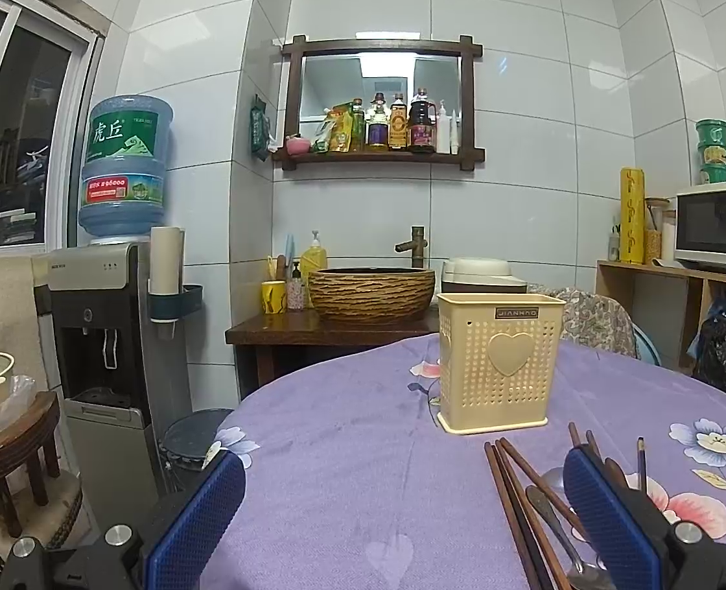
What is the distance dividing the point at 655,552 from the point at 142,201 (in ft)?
3.71

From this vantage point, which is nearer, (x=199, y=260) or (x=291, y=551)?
(x=291, y=551)

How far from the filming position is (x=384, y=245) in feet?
4.83

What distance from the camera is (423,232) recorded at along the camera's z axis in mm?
1376

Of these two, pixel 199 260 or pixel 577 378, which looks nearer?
pixel 577 378

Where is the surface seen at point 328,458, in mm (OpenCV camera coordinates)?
(-37, 165, 380)

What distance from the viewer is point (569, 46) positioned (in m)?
1.31

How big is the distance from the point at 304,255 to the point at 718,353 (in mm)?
1318

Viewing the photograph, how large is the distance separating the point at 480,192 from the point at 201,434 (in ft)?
4.08

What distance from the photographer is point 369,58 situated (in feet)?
4.58

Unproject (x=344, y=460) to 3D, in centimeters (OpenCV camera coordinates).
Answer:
(-2.1, 16.5, 37.6)

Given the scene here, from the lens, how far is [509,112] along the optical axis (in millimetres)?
1380

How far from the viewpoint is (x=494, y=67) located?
1362 mm

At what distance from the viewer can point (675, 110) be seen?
1.02 meters

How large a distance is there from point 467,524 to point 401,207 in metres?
1.29

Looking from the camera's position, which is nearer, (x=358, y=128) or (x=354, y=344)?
(x=354, y=344)

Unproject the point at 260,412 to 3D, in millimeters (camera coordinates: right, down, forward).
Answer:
(-137, 151, 495)

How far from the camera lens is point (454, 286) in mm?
1005

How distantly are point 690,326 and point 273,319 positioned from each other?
139.0 centimetres

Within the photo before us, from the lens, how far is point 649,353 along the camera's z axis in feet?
3.52

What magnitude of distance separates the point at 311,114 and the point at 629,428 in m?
1.47

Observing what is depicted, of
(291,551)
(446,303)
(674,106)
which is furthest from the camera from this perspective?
(674,106)

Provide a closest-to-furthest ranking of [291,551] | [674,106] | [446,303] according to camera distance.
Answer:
1. [291,551]
2. [446,303]
3. [674,106]
